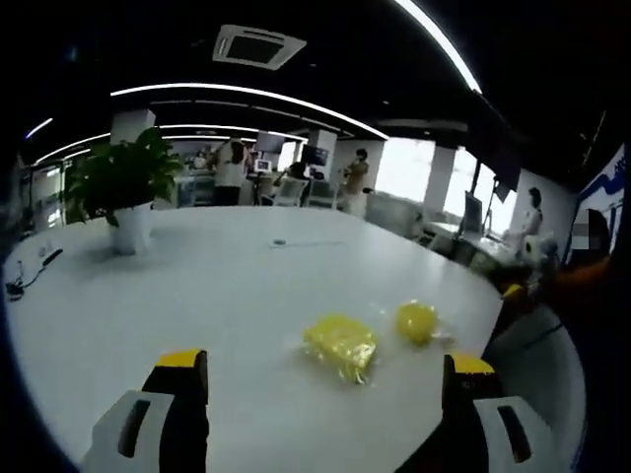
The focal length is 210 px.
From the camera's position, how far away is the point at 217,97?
3.23 m

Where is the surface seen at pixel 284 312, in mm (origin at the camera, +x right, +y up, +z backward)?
(-70, -96, -334)

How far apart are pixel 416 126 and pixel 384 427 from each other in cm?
484.8

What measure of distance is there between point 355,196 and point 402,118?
2289mm

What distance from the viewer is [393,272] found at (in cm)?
58.9

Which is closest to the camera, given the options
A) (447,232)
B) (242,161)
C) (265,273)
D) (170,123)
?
(265,273)

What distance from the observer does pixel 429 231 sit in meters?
2.29

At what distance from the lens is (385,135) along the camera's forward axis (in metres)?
4.76

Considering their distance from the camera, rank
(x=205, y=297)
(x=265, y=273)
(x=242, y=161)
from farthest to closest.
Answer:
(x=242, y=161) → (x=265, y=273) → (x=205, y=297)

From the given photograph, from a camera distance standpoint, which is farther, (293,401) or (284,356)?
(284,356)

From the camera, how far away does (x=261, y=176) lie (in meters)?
3.06

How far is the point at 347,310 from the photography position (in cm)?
37.4

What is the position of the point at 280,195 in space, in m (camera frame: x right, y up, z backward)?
(-0.604, 0.787, -2.631)

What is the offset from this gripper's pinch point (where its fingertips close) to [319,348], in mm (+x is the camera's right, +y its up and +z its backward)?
(-6, -65, -119)

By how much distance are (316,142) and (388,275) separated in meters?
6.09

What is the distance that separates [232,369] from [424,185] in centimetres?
525.1

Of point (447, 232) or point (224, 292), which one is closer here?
point (224, 292)

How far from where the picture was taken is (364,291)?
1.488 feet

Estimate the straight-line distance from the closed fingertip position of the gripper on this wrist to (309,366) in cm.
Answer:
15.1

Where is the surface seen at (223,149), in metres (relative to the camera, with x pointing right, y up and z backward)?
(-1.283, 1.321, -2.127)

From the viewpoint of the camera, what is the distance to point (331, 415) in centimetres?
17.9

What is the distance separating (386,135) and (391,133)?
15.1 centimetres

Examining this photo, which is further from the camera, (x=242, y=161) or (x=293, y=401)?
(x=242, y=161)

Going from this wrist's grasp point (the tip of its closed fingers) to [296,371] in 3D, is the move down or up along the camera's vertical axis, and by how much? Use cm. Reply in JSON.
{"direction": "down", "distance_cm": 9.4}

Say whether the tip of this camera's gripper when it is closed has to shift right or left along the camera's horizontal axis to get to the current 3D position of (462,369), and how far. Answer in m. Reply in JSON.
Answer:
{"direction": "right", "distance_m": 0.068}

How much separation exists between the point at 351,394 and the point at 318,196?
316.6 cm

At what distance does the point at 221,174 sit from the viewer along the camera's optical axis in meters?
2.22
